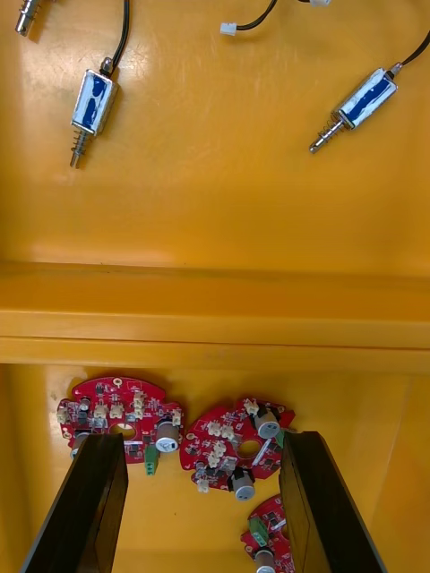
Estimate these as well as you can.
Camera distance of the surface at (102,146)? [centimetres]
~21.0 centimetres.
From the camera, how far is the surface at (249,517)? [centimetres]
~30.2 centimetres.
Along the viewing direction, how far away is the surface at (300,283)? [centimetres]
~22.3 centimetres.
